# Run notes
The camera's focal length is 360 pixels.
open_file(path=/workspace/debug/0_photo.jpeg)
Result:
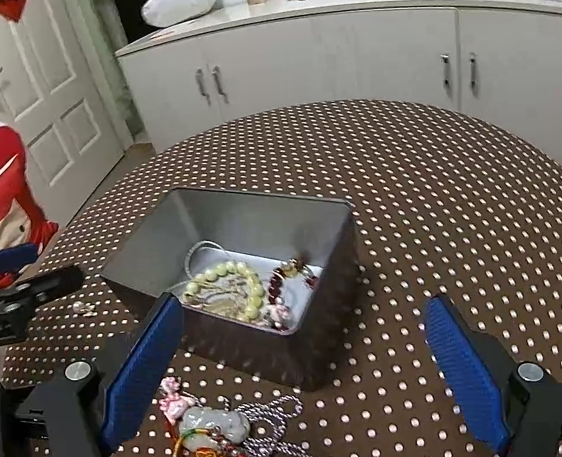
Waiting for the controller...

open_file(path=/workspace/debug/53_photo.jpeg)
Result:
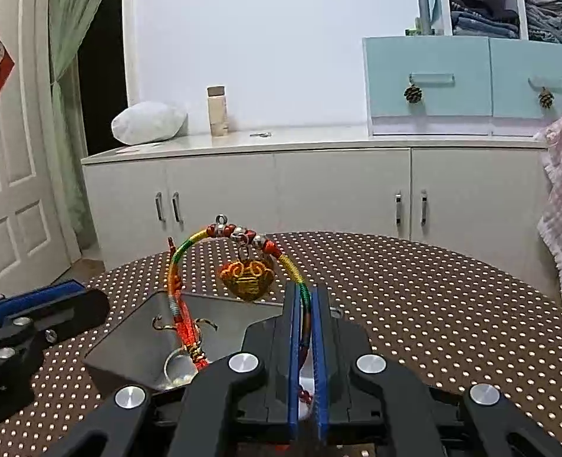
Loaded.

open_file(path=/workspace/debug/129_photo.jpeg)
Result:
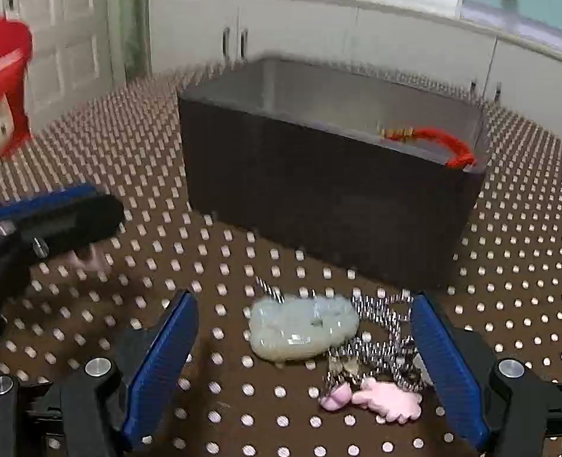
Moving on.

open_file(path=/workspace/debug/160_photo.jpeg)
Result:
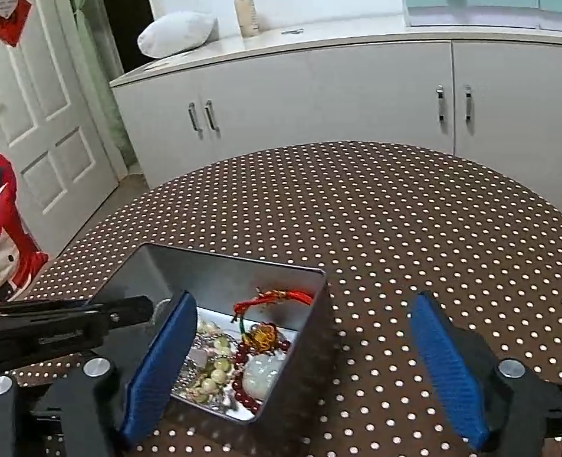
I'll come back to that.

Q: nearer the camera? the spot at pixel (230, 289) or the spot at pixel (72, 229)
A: The spot at pixel (230, 289).
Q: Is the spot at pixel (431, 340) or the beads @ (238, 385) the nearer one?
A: The spot at pixel (431, 340).
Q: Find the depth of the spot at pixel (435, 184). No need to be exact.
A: ~34 centimetres.
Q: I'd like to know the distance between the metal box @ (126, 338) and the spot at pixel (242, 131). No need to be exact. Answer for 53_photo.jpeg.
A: ~131 centimetres.
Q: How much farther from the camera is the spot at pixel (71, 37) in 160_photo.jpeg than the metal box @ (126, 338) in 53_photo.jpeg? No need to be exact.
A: 154 centimetres.
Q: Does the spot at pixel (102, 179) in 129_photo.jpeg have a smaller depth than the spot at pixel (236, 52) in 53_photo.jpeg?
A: Yes.
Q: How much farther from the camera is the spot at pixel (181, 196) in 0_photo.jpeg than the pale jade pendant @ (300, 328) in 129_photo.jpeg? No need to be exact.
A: 14 centimetres.
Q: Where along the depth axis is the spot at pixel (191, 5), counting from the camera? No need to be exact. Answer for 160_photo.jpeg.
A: ~135 centimetres.
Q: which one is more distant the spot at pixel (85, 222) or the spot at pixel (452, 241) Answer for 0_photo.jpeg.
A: The spot at pixel (85, 222).
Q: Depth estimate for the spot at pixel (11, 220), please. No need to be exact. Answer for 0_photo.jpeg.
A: ~81 centimetres.
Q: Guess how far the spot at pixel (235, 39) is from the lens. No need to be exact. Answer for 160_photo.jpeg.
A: ~124 centimetres.
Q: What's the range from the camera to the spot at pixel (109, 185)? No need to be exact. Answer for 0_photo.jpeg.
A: ~203 centimetres.
